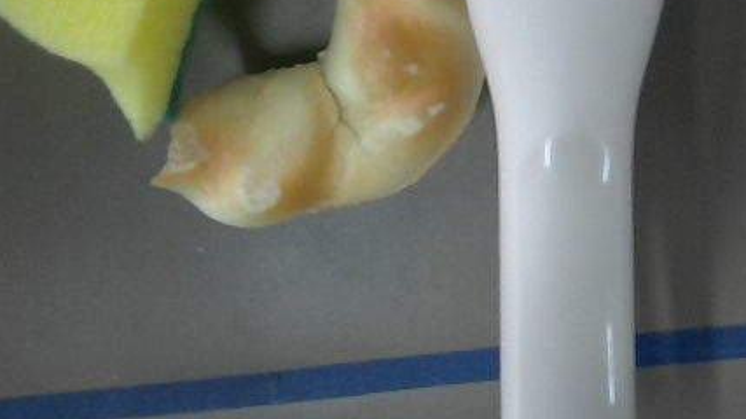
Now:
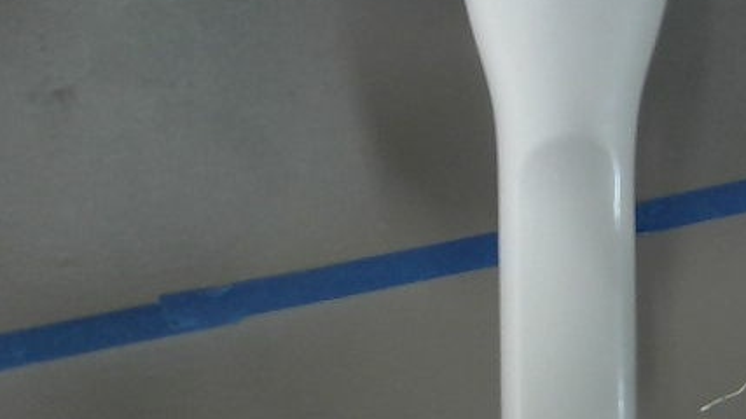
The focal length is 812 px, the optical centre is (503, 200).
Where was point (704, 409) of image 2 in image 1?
out of view
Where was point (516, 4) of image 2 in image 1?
moved
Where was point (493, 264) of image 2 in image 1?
out of view
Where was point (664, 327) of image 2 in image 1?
out of view
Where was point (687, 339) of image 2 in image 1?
out of view
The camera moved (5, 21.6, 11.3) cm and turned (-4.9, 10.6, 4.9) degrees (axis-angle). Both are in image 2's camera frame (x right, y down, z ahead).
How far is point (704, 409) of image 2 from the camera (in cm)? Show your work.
Match in image 1: out of view, so can't triangulate
Depth by eye ≈ 24.4 cm
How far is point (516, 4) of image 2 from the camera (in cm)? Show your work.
Match in image 1: it moved, so can't triangulate
Depth by eye ≈ 12.5 cm
